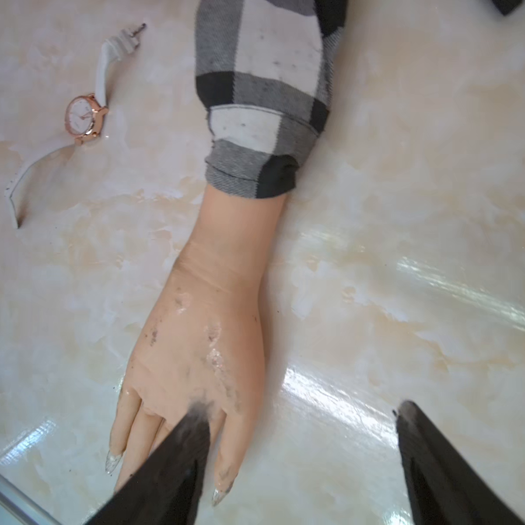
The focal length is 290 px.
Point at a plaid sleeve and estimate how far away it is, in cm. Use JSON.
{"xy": [267, 44], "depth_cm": 13.9}
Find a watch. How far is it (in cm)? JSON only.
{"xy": [86, 110], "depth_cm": 22.6}
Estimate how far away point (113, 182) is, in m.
0.22
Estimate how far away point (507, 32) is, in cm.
15.9
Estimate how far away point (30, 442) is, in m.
0.24
